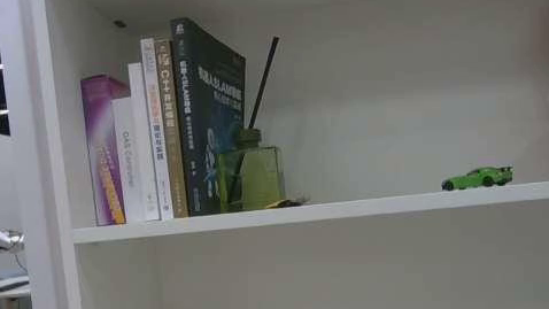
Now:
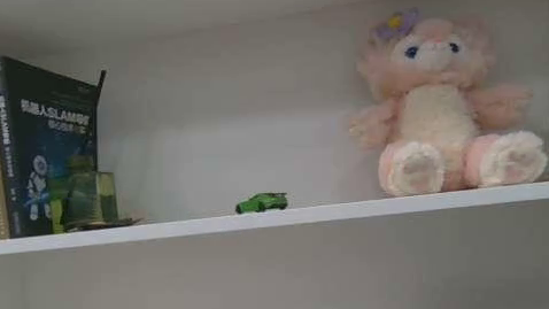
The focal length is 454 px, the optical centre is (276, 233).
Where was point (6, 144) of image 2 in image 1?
[187, 113]
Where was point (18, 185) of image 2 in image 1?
[198, 158]
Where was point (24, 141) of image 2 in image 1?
[201, 112]
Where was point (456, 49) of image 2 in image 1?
out of view
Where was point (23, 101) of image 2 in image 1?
[199, 68]
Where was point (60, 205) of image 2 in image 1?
[225, 182]
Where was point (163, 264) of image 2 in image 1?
[314, 250]
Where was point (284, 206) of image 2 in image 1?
[506, 181]
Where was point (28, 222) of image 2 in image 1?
[206, 199]
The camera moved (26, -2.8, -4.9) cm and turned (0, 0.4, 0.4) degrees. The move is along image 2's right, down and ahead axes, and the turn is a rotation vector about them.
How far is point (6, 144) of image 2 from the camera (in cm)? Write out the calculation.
Same point in image 1: (187, 113)
Lens distortion: small
Corrected for the turn = (187, 113) rotated by (0, -0.4, -0.4) degrees = (183, 113)
Shift in x = 183 − 6 = 177 px
Pixels from centre = 183 − 276 = -93 px
Depth = (focal length × move right − pixels from centre × move ahead) / shift = (454 × 26 − (-93) × (-4.9)) / 177 = (11804 − 455.7) / 177 = 11348.3 / 177 = 64.1 cm
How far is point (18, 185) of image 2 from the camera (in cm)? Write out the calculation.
Same point in image 1: (198, 158)
Lens distortion: small
Corrected for the turn = (198, 158) rotated by (0, -0.4, -0.4) degrees = (194, 158)
Shift in x = 194 − 18 = 176 px
Pixels from centre = 194 − 276 = -82 px
Depth = (focal length × move right − pixels from centre × move ahead) / shift = (454 × 26 − (-82) × (-4.9)) / 176 = (11804 − 401.8) / 176 = 11402.2 / 176 = 64.8 cm
